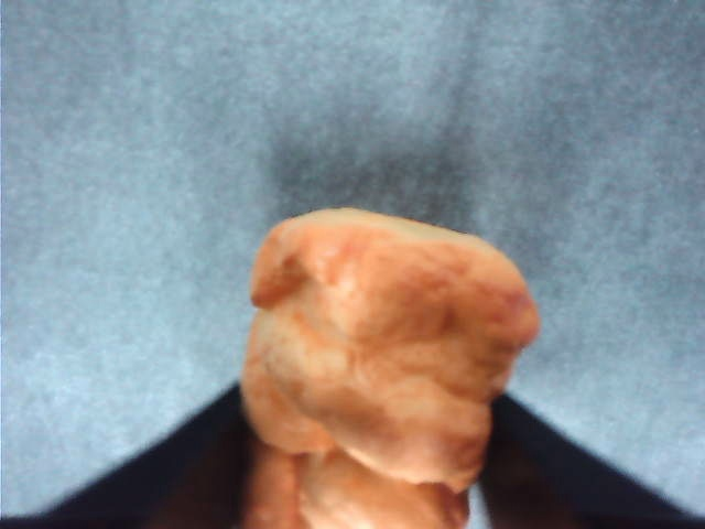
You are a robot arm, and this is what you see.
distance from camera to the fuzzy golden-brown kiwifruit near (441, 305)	Not visible.
